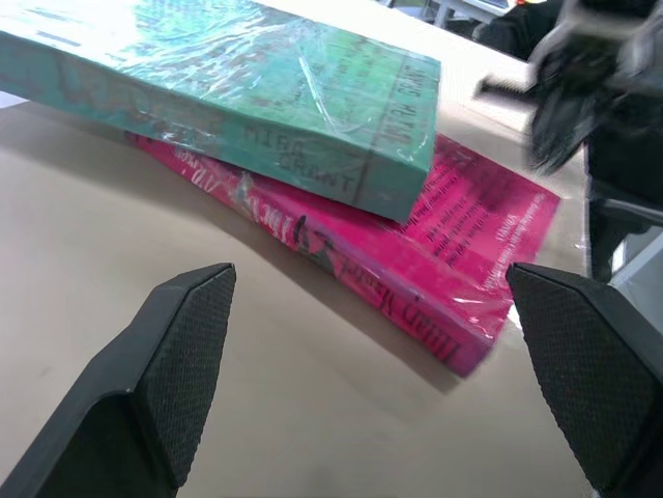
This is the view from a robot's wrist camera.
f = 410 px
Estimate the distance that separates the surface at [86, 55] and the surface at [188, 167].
around 66 mm
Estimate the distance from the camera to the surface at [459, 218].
around 223 mm
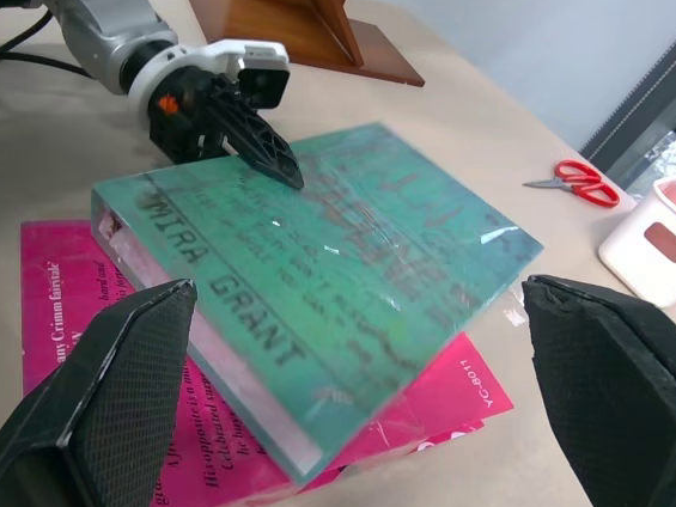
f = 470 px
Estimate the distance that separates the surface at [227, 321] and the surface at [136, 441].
around 128 mm
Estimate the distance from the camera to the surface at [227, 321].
around 197 mm
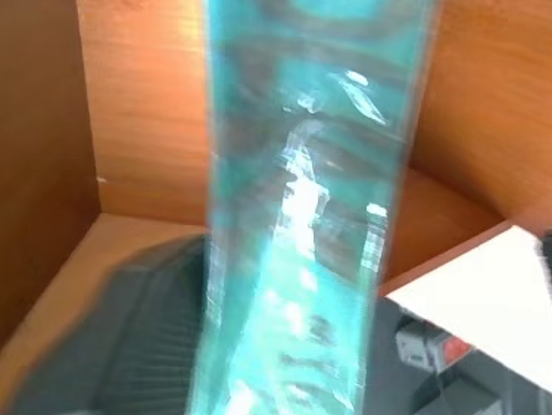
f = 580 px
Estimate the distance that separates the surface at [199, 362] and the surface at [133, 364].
around 32 mm
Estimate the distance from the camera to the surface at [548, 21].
around 256 mm
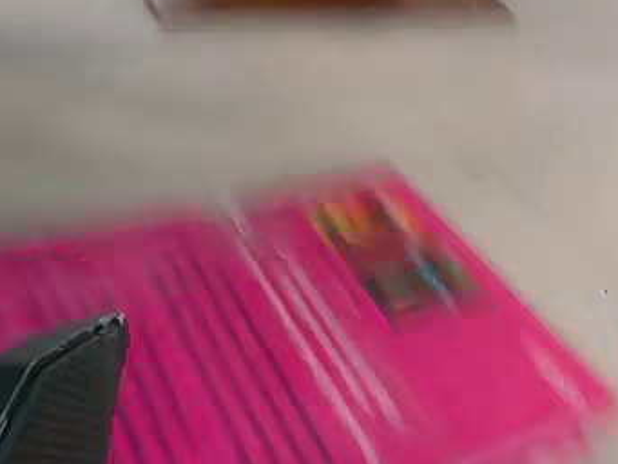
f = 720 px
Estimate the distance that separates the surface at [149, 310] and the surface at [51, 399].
around 176 mm
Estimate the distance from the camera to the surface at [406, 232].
around 301 mm
